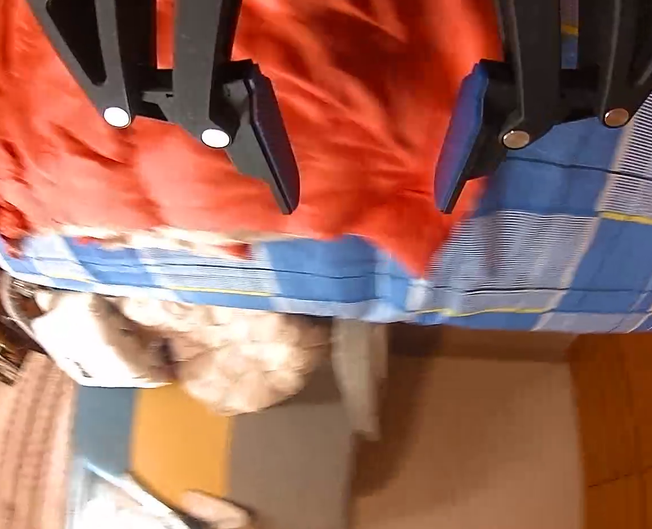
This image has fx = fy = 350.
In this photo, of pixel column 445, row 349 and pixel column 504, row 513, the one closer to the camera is pixel column 504, row 513.
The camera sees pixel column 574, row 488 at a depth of eighty-nine centimetres.
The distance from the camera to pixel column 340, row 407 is ninety centimetres.
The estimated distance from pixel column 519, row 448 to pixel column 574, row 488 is thirty-three centimetres.
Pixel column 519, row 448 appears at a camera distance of one hundred five centimetres.
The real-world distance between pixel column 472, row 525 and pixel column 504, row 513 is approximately thirteen centimetres.
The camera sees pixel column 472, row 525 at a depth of eighty-nine centimetres.
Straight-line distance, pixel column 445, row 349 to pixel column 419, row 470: fifty-one centimetres.
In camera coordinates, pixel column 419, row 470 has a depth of one hundred six centimetres.
